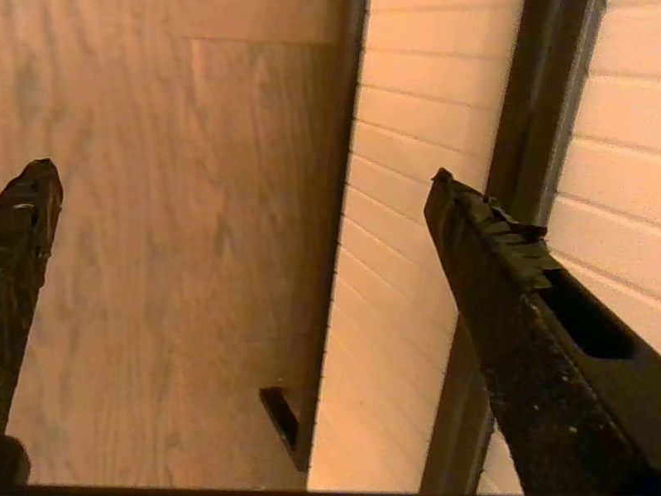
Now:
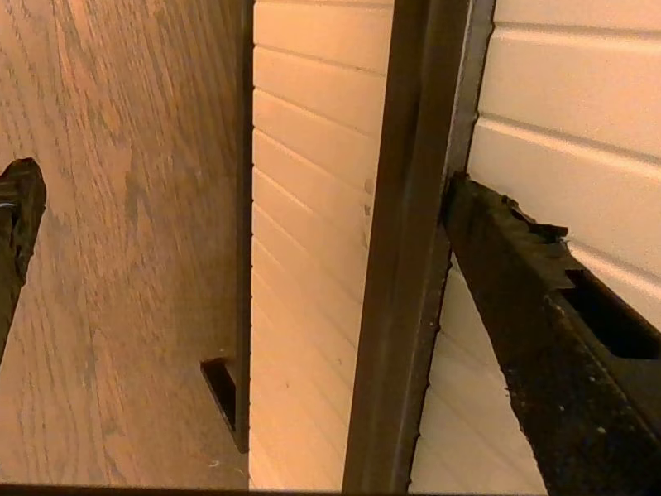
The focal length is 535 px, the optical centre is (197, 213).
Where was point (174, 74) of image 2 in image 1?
[268, 134]
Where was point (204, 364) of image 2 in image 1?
[263, 391]
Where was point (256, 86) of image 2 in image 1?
[354, 152]
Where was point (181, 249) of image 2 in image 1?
[256, 284]
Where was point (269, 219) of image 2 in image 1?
[357, 260]
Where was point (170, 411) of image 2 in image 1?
[227, 433]
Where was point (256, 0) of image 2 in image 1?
[361, 85]
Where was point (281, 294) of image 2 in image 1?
[363, 324]
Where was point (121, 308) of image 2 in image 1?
[198, 331]
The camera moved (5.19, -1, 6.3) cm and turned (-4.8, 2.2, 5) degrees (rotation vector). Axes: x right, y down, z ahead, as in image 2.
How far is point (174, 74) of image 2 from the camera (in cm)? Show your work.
Match in image 1: (268, 134)
Lens distortion: small
Corrected for the turn = (268, 134) rotated by (4.8, -2.2, -5) degrees = (239, 83)
Shift in x = 239 − 174 = 65 px
Pixels from centre = 239 − 197 = 42 px
Depth = (focal length × move right − pixels from centre × move ahead) / shift = (535 × 5.19 − 42 × 6.3) / 65 = (2776.65 − 264.6) / 65 = 2512.05 / 65 = 38.6 cm
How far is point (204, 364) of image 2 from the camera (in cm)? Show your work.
Match in image 1: (263, 391)
Lens distortion: small
Corrected for the turn = (263, 391) rotated by (4.8, -2.2, -5) degrees = (254, 337)
Shift in x = 254 − 204 = 50 px
Pixels from centre = 254 − 197 = 57 px
Depth = (focal length × move right − pixels from centre × move ahead) / shift = (535 × 5.19 − 57 × 6.3) / 50 = (2776.65 − 359.1) / 50 = 2417.55 / 50 = 48.4 cm
